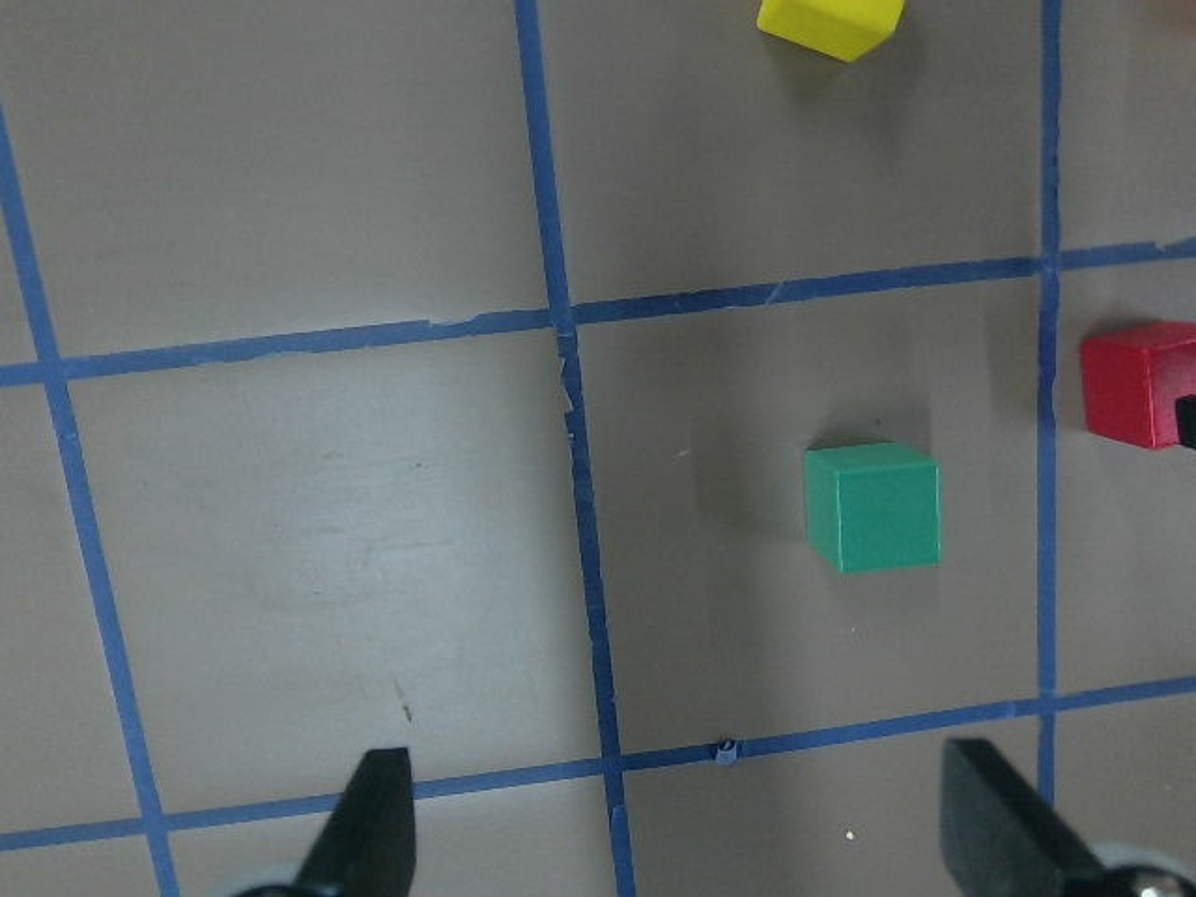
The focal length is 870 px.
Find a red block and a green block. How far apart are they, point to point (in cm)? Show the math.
Red block: at (1140, 369), depth ≈ 40.1 cm
Green block: at (873, 518), depth ≈ 39.8 cm
Gap in the image plane ≈ 14.3 cm
Depth gap = 40.1 - 39.8 = 0.3 cm
Straight-line distance = sqrt(gap in the image plane^2 + depth gap^2) = sqrt(14.3^2 + 0.3^2) = 14.3 cm
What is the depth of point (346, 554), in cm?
43.6
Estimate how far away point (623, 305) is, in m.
0.422
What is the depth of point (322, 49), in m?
0.390
